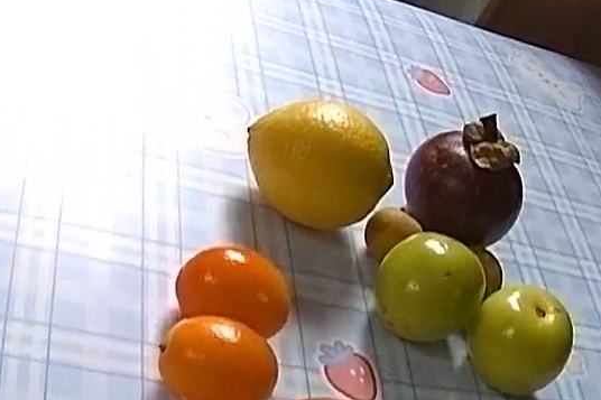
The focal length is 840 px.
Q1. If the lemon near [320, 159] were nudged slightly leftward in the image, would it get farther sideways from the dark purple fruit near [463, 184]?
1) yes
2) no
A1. 1

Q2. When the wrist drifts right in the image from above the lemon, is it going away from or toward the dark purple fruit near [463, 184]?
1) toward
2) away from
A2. 1

